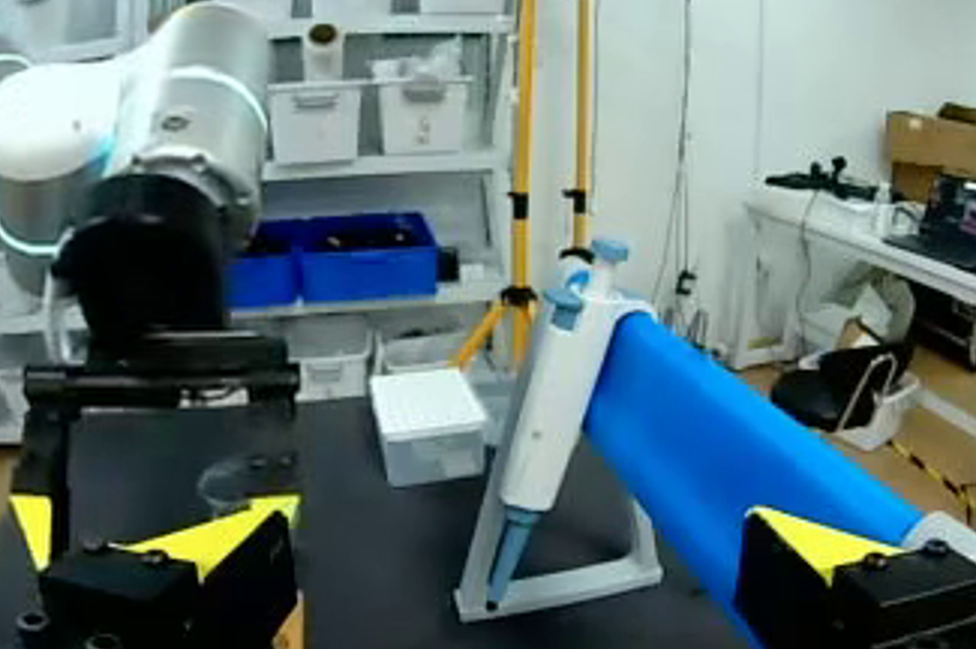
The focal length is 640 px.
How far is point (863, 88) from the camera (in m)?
2.773
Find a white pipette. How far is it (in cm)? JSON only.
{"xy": [554, 398], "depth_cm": 30.3}
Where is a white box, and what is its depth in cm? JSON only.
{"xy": [433, 425], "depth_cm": 60.3}
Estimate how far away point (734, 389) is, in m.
0.224
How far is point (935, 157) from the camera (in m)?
2.609
